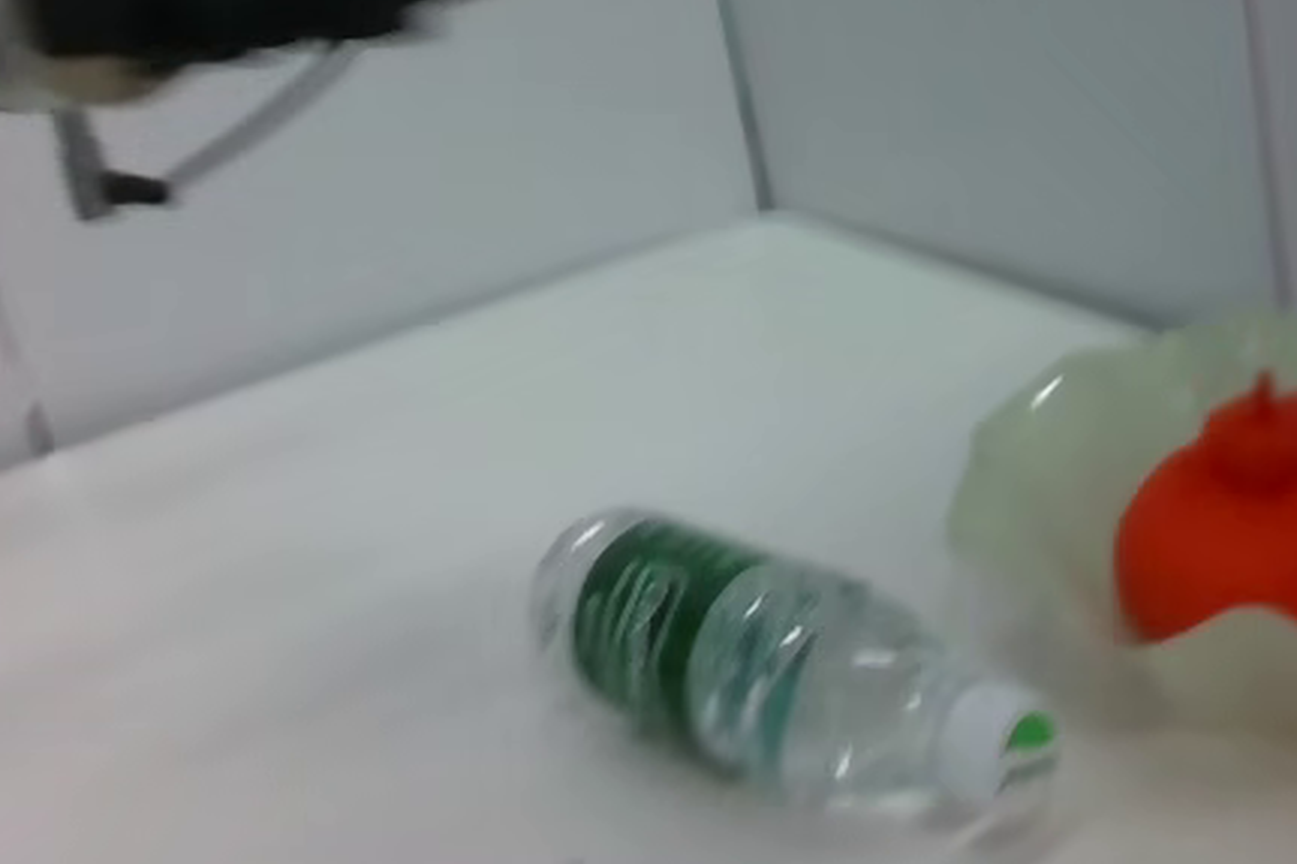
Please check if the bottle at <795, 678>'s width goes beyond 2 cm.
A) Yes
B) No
A
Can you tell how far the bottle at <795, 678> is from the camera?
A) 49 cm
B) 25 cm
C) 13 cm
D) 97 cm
A
